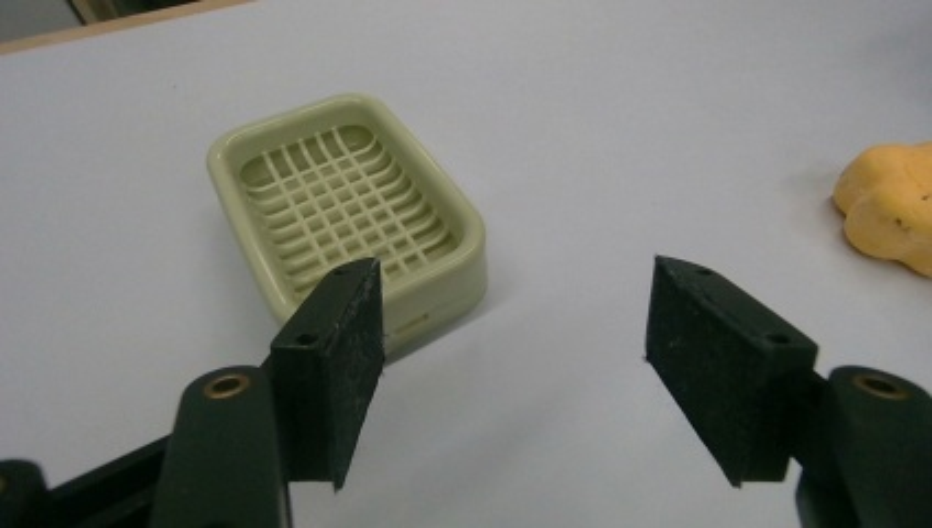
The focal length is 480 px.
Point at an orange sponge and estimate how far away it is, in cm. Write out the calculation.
Position in the image: (891, 207)
Edge pixels: (881, 146), (881, 258)
Span in pixels = 258 - 146 = 112 px
True span ≈ 5.0 cm
Depth = focal length * true span / span in pixels = 480 * 5.0 / 112 = 21.4 cm
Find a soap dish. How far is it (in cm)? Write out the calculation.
Position in the image: (346, 216)
Edge pixels: (255, 277), (444, 173)
Span in pixels = sqrt((444 - 255)^2 + (277 - 173)^2) = 216 px
True span ≈ 8.4 cm
Depth = focal length * true span / span in pixels = 480 * 8.4 / 216 = 18.7 cm
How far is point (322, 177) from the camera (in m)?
0.222
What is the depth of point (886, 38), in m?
0.335
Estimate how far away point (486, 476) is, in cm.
15.8
